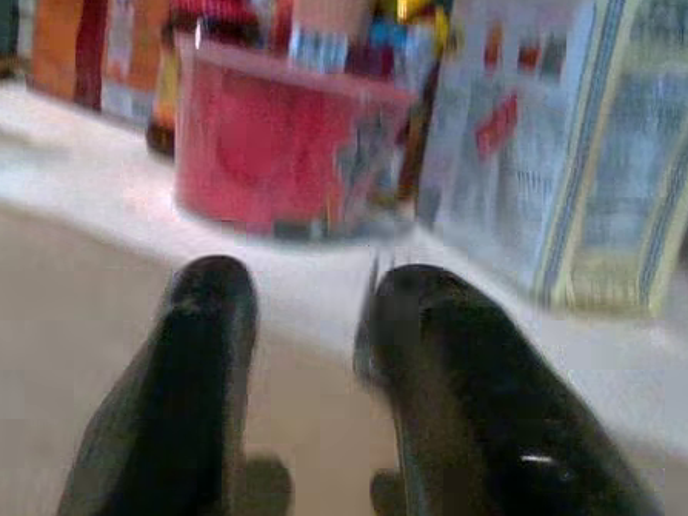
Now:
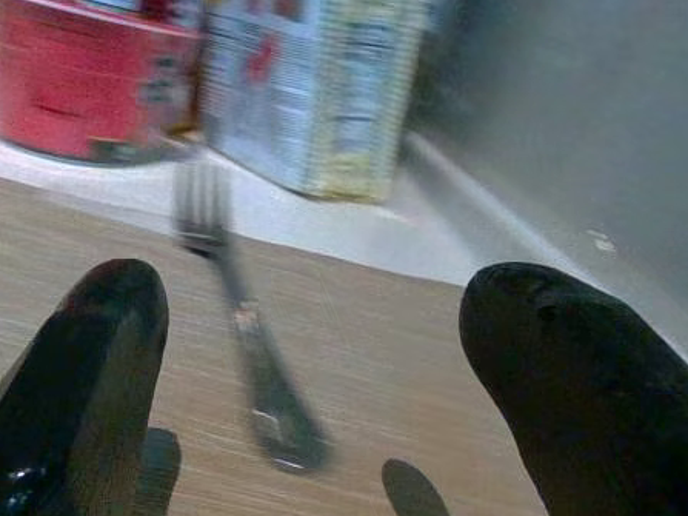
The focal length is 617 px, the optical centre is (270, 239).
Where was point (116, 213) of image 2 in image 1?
[285, 314]
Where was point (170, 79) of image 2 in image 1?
[377, 146]
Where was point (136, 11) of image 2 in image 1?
[345, 69]
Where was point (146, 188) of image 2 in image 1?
[333, 280]
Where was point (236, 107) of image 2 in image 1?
[459, 181]
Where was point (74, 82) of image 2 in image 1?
[264, 148]
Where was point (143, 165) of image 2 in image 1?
[338, 247]
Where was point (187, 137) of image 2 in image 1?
[396, 213]
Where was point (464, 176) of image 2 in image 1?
out of view
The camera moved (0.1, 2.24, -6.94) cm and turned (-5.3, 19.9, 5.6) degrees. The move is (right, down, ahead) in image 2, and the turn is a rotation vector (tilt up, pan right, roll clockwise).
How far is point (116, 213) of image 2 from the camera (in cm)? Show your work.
In image 1: (285, 314)
Lens distortion: small
Corrected for the turn = (285, 314) rotated by (5.3, -19.9, -5.6) degrees = (69, 267)
Shift in y = 267 - 213 = 54 px
Pixels from centre = 267 - 239 = 28 px
Depth = (focal length · move down - pixels from centre · move ahead) / shift = (617 · 2.24 - 28 · (-6.94)) / 54 = (1382.08 - (-194.32)) / 54 = 1576.4 / 54 = 29.2 cm
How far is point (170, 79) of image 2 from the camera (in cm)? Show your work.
In image 1: (377, 146)
Lens distortion: small
Corrected for the turn = (377, 146) rotated by (5.3, -19.9, -5.6) degrees = (148, 86)
Shift in x = 148 - 170 = -22 px
Pixels from centre = 148 - 270 = -122 px
Depth = (focal length · move right - pixels from centre · move ahead) / shift = (617 · 0.1 - (-122) · (-6.94)) / (-22) = (61.7 - 846.68) / (-22) = -784.98 / (-22) = 35.7 cm
